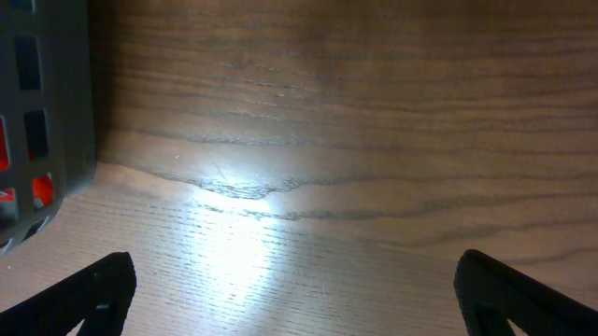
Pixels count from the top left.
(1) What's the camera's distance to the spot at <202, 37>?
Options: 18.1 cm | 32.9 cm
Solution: 18.1 cm
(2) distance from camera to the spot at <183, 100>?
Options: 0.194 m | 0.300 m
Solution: 0.194 m
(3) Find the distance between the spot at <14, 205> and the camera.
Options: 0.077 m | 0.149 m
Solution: 0.149 m
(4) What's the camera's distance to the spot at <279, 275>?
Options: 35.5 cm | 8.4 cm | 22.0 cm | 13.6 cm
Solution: 22.0 cm
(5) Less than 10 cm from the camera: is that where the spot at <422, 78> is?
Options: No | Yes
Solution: No
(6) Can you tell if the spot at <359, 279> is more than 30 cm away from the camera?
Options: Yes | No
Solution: No
